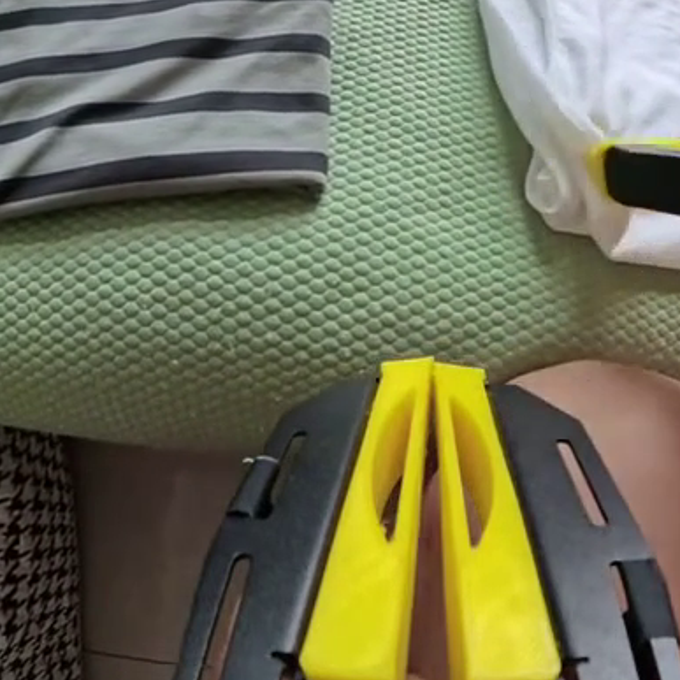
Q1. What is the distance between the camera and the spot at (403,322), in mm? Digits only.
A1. 226

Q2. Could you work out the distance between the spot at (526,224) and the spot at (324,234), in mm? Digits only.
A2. 101

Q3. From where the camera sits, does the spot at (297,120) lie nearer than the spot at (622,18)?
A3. yes

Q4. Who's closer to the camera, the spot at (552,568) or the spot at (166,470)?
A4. spot at (552,568)

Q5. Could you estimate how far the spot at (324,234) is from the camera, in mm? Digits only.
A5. 228

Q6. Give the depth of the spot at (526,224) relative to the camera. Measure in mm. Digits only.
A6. 234

